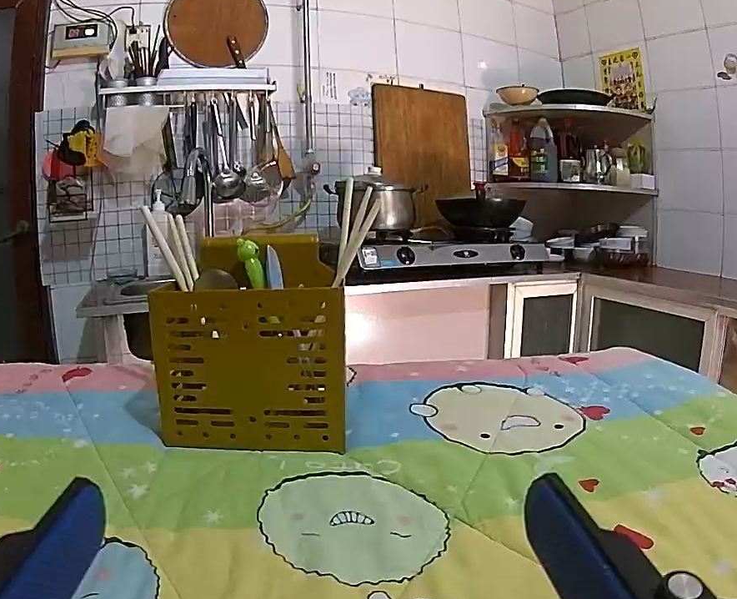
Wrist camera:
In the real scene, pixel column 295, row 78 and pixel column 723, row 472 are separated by 5.9 ft, point to point.
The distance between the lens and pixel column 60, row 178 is 4.7 ft.
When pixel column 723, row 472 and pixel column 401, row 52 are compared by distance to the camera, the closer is pixel column 723, row 472.
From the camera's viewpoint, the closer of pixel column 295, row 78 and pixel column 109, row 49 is pixel column 109, row 49.
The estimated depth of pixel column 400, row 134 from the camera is 6.3 ft.
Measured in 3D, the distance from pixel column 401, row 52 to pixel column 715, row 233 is 4.7 ft.
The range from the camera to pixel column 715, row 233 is 5.5 ft.
